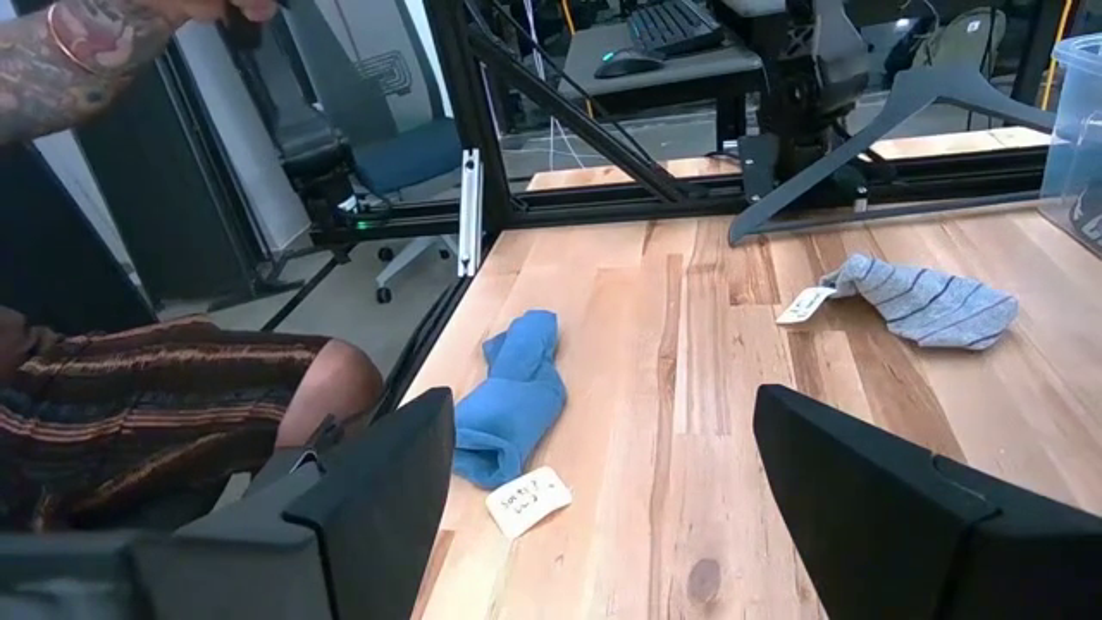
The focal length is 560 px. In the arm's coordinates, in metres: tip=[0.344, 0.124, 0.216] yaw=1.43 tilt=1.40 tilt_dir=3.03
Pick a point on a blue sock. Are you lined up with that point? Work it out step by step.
Blue sock: pixel (512, 400)
Spot straight below the gripper: below the picture
Offset right in the picture ≈ -0.084 m
Offset up in the picture ≈ 0.229 m
Picture right, in the arm's axes = (cos(yaw), sin(yaw)) = (cos(1.43), sin(1.43)) = (0.140, 0.990)
Picture up, in the arm's axes = (-sin(yaw), cos(yaw)) = (-0.990, 0.140)
Move = offset right * picture right + offset up * picture up = -0.084 * (0.140, 0.990) + 0.229 * (-0.990, 0.140) = (-0.238, -0.051) m
New position = tip + move = (0.344, 0.124) + (-0.238, -0.051) = (0.106, 0.073) m
Length of the move = sqrt((-0.238)^2 + (-0.051)^2) = 0.243 m
Lined up (within 0.02 m)? 0.243 >= 0.02, so no
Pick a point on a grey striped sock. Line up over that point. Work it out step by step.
Grey striped sock: pixel (922, 300)
Spot straight below the gripper: below the picture
Offset right in the picture ≈ 0.232 m
Offset up in the picture ≈ 0.281 m
Picture right, in the arm's axes = (cos(yaw), sin(yaw)) = (cos(1.43), sin(1.43)) = (0.140, 0.990)
Picture up, in the arm's axes = (-sin(yaw), cos(yaw)) = (-0.990, 0.140)
Move = offset right * picture right + offset up * picture up = 0.232 * (0.140, 0.990) + 0.281 * (-0.990, 0.140) = (-0.246, 0.269) m
New position = tip + move = (0.344, 0.124) + (-0.246, 0.269) = (0.098, 0.393) m
Length of the move = sqrt((-0.246)^2 + 0.269^2) = 0.365 m
Already lined up (within 0.02 m)? 0.365 >= 0.02, so no
